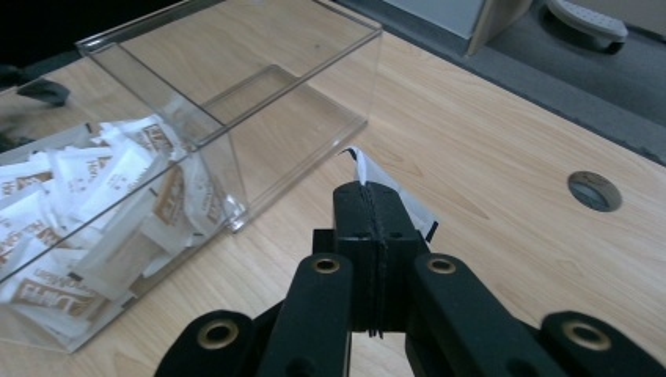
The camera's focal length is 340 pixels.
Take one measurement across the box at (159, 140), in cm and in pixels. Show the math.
True size ≈ 18.3 cm
Edges: (86, 39), (227, 233)
Size in pixels = √((227 - 86)² + (233 - 39)²) = 240 px
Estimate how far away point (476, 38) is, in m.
1.446
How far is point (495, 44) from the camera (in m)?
1.568
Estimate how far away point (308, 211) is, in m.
0.308
